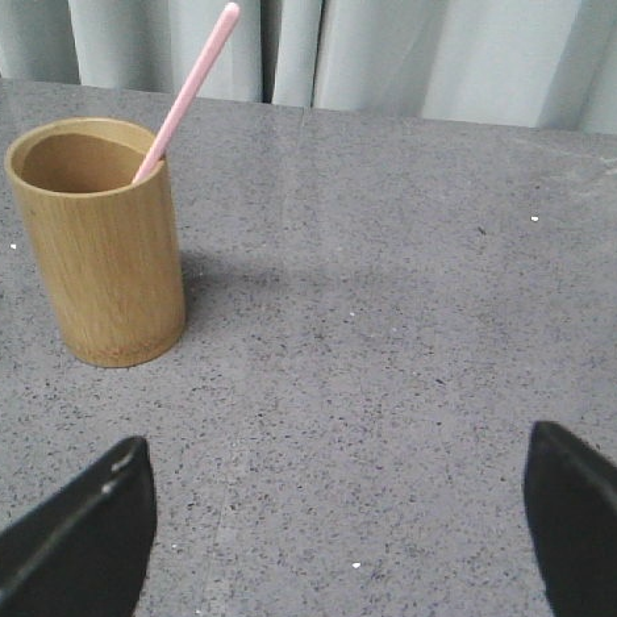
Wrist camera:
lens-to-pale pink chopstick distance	31.9 centimetres
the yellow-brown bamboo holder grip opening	7.5 centimetres
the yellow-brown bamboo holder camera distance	33.5 centimetres
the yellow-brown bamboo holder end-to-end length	14.8 centimetres
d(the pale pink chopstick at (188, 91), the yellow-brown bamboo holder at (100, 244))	9.0 centimetres
